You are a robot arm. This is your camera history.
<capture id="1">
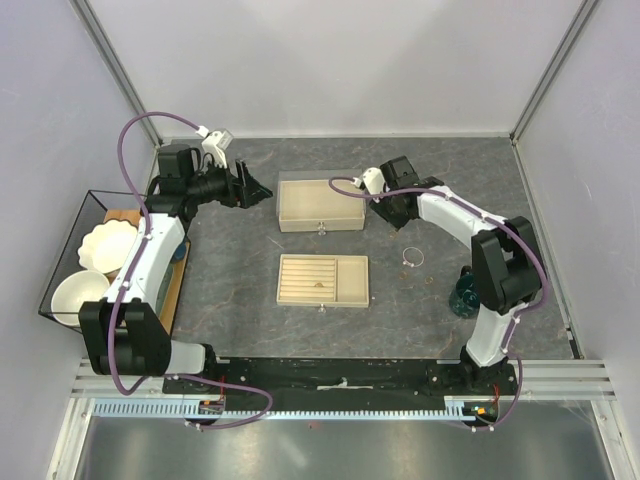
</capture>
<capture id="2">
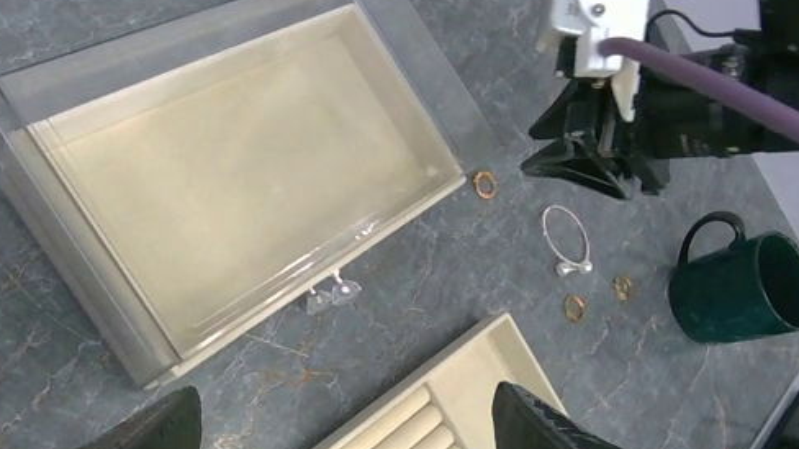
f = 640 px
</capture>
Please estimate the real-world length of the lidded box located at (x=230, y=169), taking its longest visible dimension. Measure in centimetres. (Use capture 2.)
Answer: 24.6
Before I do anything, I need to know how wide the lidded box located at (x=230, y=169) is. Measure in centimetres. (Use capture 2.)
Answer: 14.6
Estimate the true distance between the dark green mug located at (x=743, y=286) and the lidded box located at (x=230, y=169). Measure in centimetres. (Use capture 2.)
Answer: 43.3
